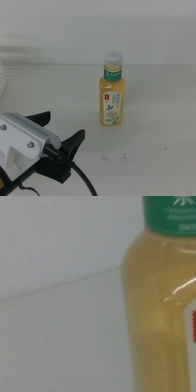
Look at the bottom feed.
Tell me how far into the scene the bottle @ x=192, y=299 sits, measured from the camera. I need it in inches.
10.6 inches.
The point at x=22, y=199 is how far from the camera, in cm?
51.6 centimetres.
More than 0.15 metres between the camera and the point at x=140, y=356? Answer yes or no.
Yes.
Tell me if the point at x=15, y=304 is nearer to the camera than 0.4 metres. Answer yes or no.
No.
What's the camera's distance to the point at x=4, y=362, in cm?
46.1 centimetres.
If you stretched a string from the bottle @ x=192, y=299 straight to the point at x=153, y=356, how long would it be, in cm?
4.1 centimetres.
